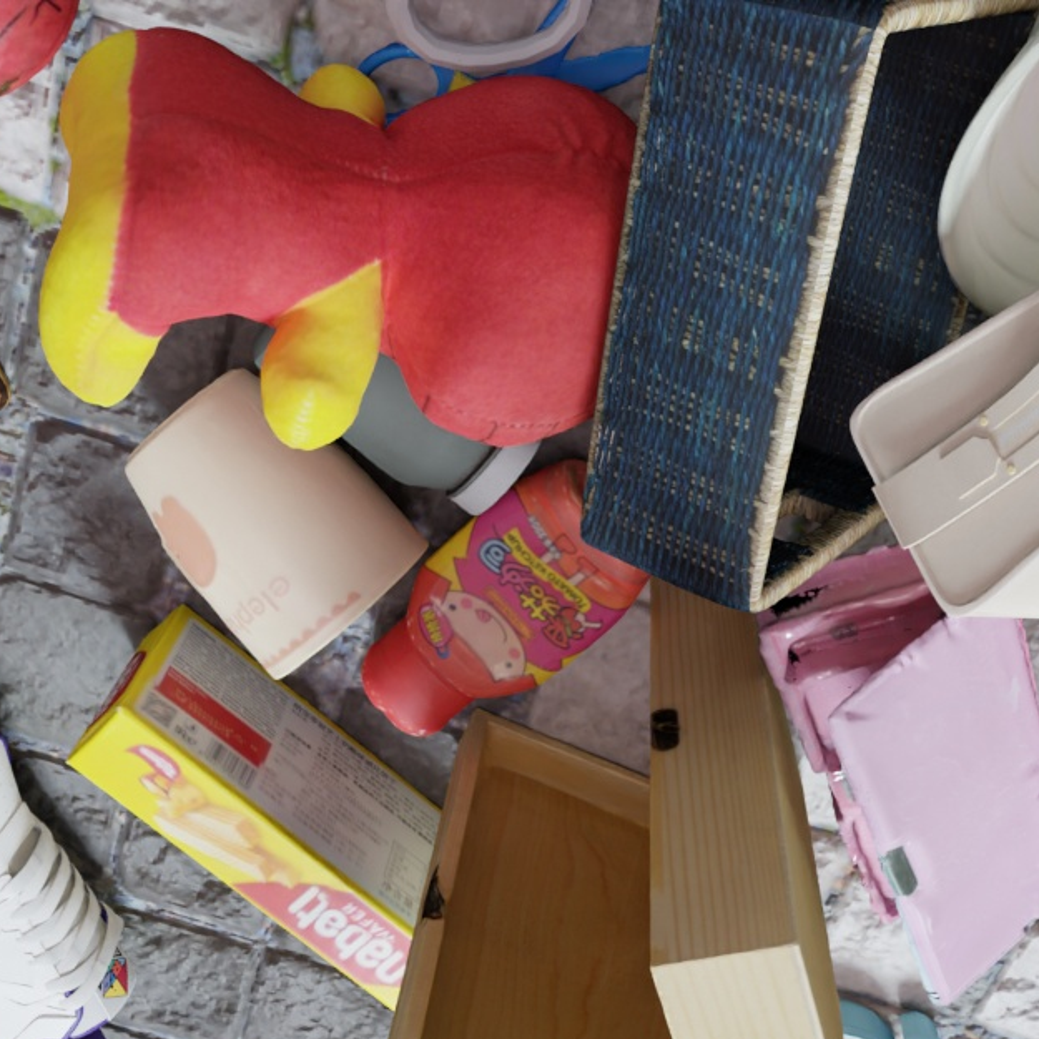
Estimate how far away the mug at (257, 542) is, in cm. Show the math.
Edges: (177, 409), (357, 619)
True size: about 11.2 cm
Size in the image = sqrt((357 - 177)^2 + (619 - 409)^2) = 277 px
Focal length: about 1530 px
Distance from the camera = focal length * true size / size in the image = 1530 * 11.2 / 277 = 61.9 cm
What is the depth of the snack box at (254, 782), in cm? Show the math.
Edges: (118, 679), (420, 910)
True size: about 16.8 cm
Size in the image = sqrt((420 - 118)^2 + (910 - 679)^2) = 380 px
Distance from the camera = focal length * true size / size in the image = 1530 * 16.8 / 380 = 67.6 cm
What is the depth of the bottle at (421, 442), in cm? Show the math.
Edges: (362, 394), (516, 482)
True size: about 6.8 cm
Size in the image = sqrt((516 - 362)^2 + (482 - 394)^2) = 177 px
Distance from the camera = focal length * true size / size in the image = 1530 * 6.8 / 177 = 58.8 cm
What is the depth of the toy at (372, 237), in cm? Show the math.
Edges: (56, 237), (621, 237)
True size: about 18.8 cm
Size in the image = 621 - 56 = 565 px
Distance from the camera = focal length * true size / size in the image = 1530 * 18.8 / 565 = 50.9 cm
